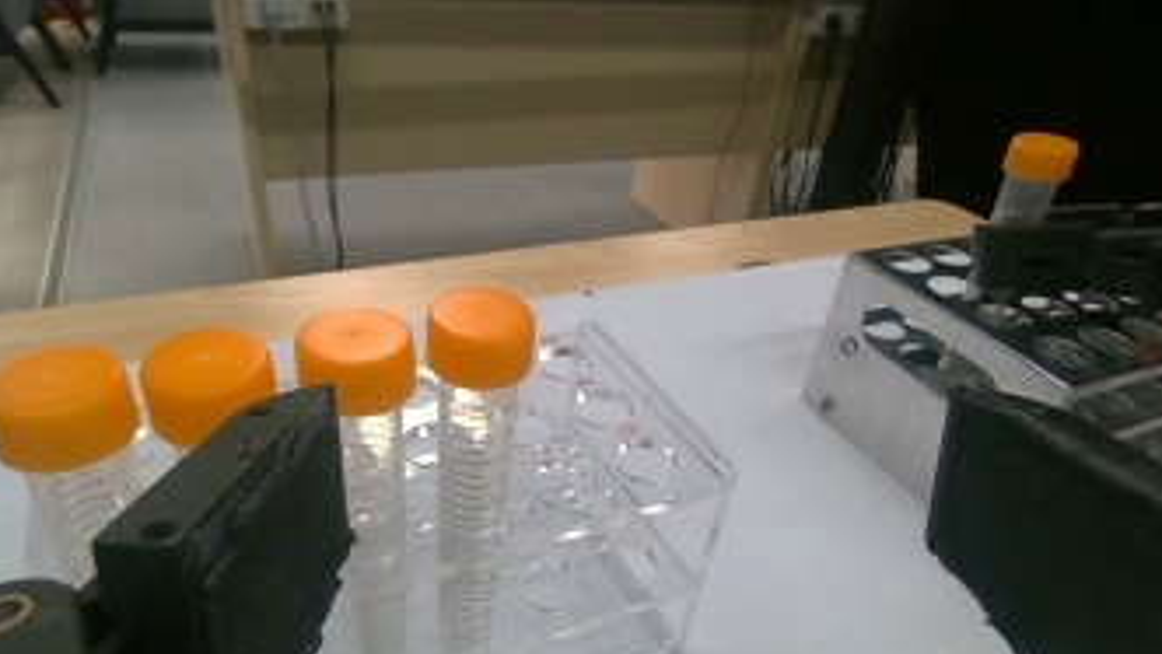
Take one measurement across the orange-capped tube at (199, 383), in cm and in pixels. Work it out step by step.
Real span ≈ 2.1 cm
Edge pixels: (148, 409), (267, 349)
Apparent span = √((267 - 148)² + (409 - 349)²) = 133 px
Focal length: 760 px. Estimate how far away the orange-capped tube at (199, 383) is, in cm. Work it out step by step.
Distance = focal length · real span / apparent span = 760 · 2.1 / 133 = 12.0 cm
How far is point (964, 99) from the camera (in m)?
1.28
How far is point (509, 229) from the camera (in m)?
2.18
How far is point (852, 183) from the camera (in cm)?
144.9
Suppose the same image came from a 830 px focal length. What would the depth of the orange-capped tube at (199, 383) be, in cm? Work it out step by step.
Distance = focal length · real span / apparent span = 830 · 2.1 / 133 = 13.1 cm
